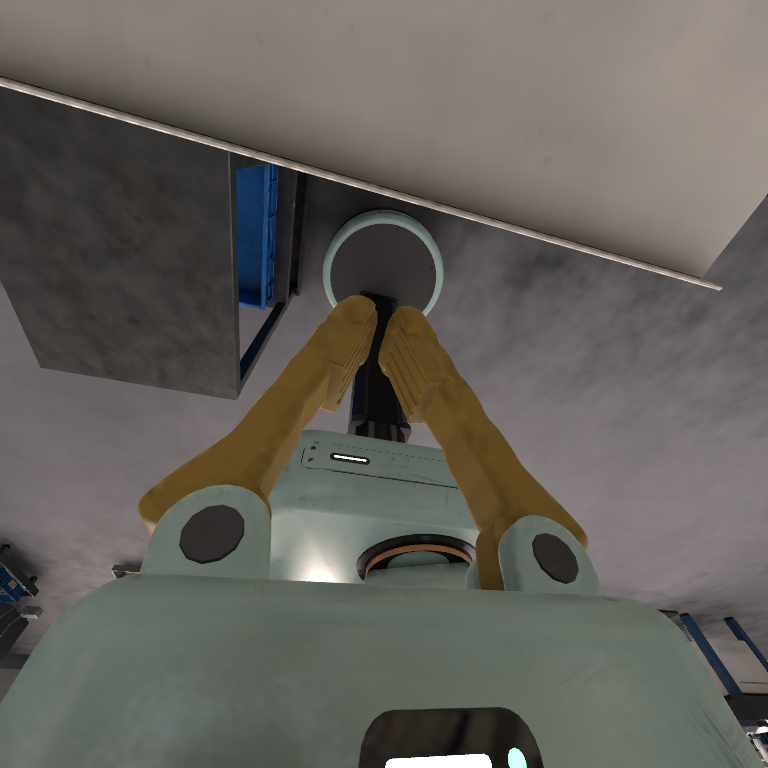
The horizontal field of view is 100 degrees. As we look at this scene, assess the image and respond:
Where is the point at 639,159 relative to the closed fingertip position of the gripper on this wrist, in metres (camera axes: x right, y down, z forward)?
(0.231, -0.179, 0.153)

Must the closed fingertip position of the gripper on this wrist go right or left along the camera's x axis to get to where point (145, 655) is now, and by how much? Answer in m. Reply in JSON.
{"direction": "left", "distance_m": 0.021}

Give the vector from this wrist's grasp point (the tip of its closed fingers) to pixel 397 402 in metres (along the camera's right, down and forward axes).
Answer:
(0.032, 0.062, 0.555)

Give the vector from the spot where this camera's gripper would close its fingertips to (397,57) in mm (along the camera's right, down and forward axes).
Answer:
(13, -228, 111)

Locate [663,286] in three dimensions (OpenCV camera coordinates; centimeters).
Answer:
(118.7, -41.4, 136.0)

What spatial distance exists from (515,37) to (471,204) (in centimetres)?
11.1

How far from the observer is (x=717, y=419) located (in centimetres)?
183.5

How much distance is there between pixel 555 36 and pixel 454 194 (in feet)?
0.396

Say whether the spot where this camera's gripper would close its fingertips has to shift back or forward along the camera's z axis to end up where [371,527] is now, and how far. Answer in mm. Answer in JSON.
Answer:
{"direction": "forward", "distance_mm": 127}

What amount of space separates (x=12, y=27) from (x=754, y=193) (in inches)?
24.77

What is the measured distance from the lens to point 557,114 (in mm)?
267

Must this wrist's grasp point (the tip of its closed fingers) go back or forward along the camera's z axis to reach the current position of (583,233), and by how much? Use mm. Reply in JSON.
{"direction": "forward", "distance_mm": 186}

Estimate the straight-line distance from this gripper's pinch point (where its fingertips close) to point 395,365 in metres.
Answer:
0.021

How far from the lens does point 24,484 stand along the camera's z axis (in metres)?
2.049

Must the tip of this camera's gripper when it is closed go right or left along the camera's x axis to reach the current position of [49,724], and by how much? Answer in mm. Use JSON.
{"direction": "left", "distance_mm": 26}

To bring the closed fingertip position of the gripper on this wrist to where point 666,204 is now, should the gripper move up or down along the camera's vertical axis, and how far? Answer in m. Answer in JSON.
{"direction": "up", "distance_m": 0.151}

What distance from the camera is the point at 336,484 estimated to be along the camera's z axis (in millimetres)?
250

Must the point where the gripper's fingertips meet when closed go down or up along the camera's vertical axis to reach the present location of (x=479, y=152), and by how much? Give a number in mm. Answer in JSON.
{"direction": "up", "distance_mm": 181}

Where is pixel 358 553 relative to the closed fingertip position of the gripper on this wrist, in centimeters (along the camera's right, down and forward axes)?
(-2.0, 17.3, 15.2)

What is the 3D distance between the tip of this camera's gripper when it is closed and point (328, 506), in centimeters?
16.5
